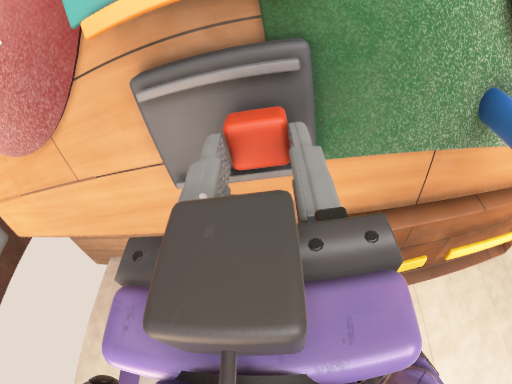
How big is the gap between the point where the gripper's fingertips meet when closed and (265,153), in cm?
0.8

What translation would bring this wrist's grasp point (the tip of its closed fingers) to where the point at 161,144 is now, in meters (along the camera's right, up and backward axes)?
(-0.083, 0.010, -0.038)

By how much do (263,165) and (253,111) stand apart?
3.8 cm

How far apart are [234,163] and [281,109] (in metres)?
0.049

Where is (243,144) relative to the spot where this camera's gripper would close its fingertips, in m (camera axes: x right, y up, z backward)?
(-0.009, 0.000, 0.002)

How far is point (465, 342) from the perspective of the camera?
34.44 inches

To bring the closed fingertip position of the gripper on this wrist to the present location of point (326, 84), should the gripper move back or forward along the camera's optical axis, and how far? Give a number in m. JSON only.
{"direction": "forward", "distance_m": 0.020}

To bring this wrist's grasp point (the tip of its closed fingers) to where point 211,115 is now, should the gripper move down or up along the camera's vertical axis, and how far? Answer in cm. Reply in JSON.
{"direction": "up", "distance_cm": 2.8}

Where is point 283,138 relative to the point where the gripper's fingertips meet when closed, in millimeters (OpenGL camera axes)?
(16, 4, 6)

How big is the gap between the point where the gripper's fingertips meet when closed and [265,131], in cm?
1.2

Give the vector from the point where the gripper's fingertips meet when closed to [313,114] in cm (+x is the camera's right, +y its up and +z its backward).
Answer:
(4.3, 3.0, -2.0)

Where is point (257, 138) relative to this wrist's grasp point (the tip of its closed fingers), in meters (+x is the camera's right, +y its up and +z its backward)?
(0.000, 0.003, 0.005)

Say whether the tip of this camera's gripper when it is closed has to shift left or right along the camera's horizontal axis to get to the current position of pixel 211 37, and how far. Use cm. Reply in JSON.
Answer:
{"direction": "left", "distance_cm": 3.5}

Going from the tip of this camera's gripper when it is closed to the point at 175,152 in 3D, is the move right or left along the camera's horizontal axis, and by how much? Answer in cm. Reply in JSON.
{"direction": "left", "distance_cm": 7.2}

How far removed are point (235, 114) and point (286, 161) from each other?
0.156ft

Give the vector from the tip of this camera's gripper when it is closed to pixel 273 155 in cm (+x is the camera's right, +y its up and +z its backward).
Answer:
(1.0, -0.6, -0.3)

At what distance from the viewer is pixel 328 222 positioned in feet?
0.240

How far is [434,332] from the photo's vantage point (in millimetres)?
1012

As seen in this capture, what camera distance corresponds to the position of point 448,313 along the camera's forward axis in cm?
106.1

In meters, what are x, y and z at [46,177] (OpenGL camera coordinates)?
(-0.306, 0.021, -0.254)
